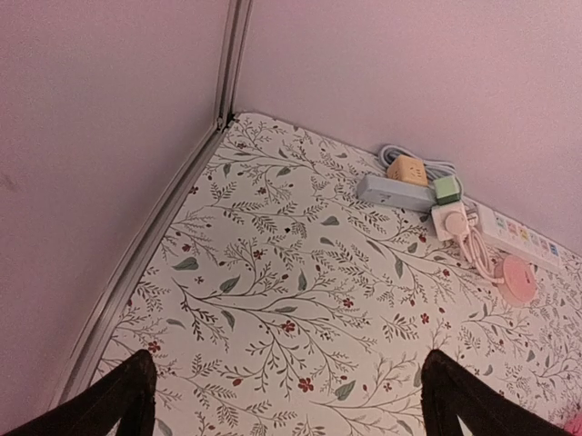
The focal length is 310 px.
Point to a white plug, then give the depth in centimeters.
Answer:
(447, 219), 45.7 centimeters

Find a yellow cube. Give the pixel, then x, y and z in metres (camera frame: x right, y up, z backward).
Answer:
[406,169], at (0.211, 0.078, -0.520)

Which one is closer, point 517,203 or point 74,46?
point 74,46

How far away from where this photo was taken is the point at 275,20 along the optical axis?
455 millimetres

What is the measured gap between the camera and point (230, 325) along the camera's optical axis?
349 mm

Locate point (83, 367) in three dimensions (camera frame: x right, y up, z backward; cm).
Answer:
(-23.0, -17.3, -26.7)

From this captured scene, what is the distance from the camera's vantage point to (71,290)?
0.282 m

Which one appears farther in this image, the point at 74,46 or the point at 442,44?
the point at 442,44

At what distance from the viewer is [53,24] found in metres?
0.141

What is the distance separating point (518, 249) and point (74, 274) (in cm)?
76.5

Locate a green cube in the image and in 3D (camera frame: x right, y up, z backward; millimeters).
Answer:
(446, 188), at (270, 43, -483)

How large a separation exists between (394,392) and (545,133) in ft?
1.793

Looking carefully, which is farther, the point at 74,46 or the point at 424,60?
the point at 424,60

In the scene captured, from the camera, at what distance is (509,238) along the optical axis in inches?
21.04

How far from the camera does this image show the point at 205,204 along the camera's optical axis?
1.456 ft

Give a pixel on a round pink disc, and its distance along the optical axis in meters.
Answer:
[518, 277], 0.474 meters

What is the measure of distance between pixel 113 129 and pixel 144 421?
288 millimetres

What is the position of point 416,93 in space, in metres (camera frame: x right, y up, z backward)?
(0.227, 0.214, -0.491)

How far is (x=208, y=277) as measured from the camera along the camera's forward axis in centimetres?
37.9

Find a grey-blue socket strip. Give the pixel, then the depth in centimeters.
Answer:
(391,191), 49.5 centimeters

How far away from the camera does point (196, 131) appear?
54.7 centimetres

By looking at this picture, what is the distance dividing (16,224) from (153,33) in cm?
23.1
